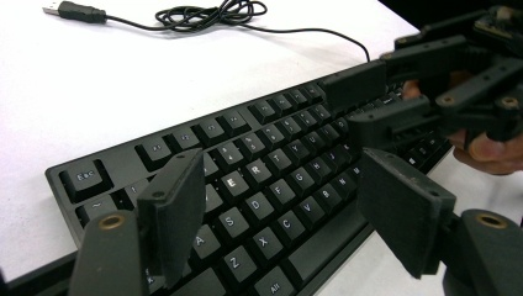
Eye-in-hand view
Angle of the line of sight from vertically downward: 41°
